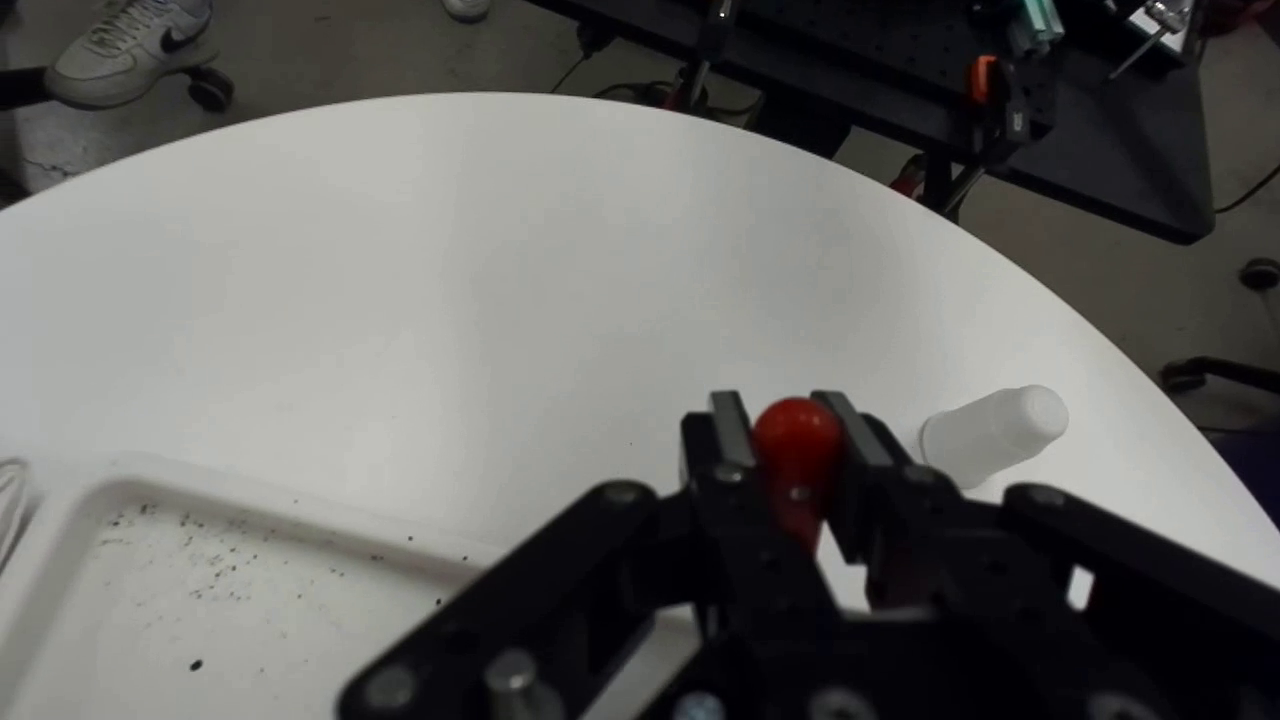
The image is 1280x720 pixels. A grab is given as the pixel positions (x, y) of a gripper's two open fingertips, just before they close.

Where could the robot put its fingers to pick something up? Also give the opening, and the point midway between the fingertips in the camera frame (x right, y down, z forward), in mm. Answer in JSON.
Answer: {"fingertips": [[968, 383], [1031, 481]], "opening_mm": 59, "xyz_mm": [192, 38, 391]}

